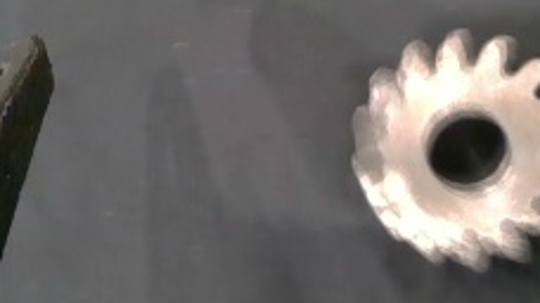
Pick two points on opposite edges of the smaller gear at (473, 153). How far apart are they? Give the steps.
True size ~ 4.5 cm
Edge pixels: (401, 63), (537, 234)
Size in pixels = sqrt((537 - 401)**2 + (234 - 63)**2) = 218 px
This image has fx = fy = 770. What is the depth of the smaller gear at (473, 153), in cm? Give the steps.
Depth = focal length * true size / size in pixels = 770 * 4.5 / 218 = 15.9 cm
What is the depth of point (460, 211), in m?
0.159
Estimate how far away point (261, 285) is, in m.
0.177
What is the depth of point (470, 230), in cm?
15.8
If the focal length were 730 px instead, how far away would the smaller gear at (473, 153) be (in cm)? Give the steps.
Depth = focal length * true size / size in pixels = 730 * 4.5 / 218 = 15.1 cm
